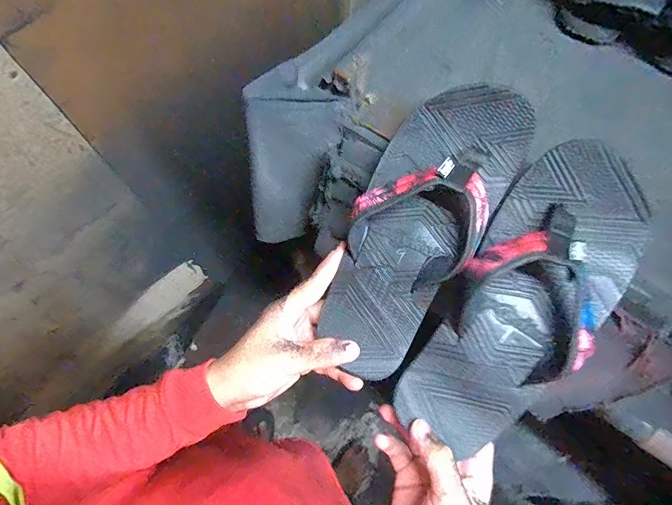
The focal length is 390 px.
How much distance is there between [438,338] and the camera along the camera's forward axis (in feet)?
1.073

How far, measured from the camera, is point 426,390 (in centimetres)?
32.9

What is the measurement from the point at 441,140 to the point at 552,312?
170mm

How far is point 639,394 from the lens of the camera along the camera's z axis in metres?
0.377

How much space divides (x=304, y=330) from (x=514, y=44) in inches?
15.38

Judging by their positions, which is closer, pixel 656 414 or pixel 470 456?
pixel 470 456

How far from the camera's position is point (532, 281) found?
0.309 meters

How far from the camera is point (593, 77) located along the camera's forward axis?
0.427 meters

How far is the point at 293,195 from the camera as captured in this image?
0.512 m

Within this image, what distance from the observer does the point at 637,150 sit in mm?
392

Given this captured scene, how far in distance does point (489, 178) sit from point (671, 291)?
18.1cm

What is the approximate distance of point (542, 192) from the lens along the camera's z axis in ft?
1.052

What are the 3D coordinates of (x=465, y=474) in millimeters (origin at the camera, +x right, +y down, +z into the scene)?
(105, 180, 318)

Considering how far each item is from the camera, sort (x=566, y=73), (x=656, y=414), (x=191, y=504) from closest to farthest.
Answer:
(x=191, y=504) < (x=656, y=414) < (x=566, y=73)

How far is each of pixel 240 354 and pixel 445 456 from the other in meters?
0.179

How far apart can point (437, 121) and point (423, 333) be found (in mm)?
185

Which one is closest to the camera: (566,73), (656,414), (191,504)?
(191,504)

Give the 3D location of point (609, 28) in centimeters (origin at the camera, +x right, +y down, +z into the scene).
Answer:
(30.3, -24.7, 43.4)

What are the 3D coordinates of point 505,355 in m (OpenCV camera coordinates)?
(0.133, 0.081, 0.308)

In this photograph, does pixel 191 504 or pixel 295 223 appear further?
pixel 295 223

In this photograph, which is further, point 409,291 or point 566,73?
point 566,73

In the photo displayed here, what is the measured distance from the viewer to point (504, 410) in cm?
31.1

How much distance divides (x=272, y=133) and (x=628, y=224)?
1.149 ft
